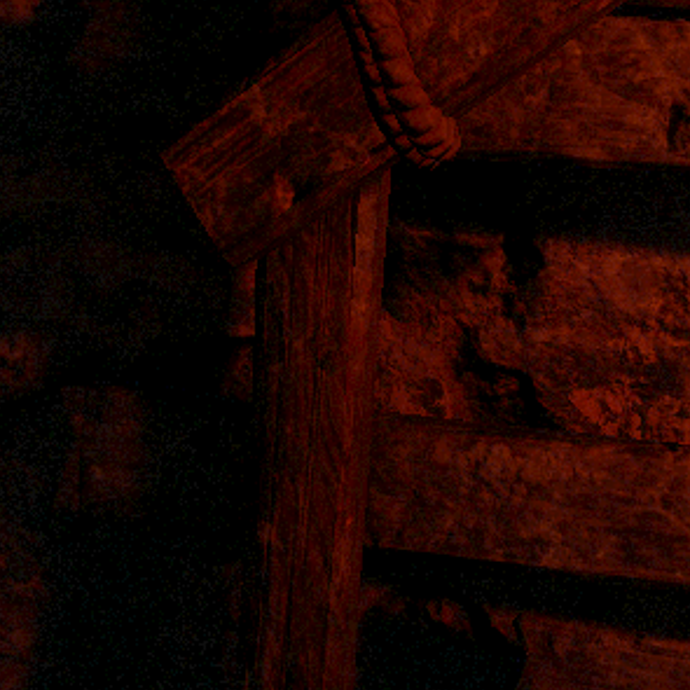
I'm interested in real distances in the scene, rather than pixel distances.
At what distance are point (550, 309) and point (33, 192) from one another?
1117 millimetres

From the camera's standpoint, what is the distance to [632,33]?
1109 mm

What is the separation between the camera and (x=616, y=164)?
117 centimetres

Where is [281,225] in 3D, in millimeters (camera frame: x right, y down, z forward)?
(-76, -155, 933)

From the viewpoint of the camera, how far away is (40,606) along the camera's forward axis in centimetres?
173

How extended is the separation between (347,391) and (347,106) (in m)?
0.42

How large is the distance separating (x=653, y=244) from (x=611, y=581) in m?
0.66

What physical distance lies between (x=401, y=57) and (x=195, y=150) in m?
0.28

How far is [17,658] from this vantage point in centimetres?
176

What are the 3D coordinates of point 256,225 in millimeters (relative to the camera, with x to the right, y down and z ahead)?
(-107, -154, 927)

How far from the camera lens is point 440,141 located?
866 millimetres

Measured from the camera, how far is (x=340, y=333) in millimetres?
1094

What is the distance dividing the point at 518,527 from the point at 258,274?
0.61 metres

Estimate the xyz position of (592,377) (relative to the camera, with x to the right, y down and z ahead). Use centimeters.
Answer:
(55, 6, 164)

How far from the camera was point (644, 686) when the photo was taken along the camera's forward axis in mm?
1353

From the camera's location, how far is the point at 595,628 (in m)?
1.36

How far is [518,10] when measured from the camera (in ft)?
2.69

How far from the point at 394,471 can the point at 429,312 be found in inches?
16.2
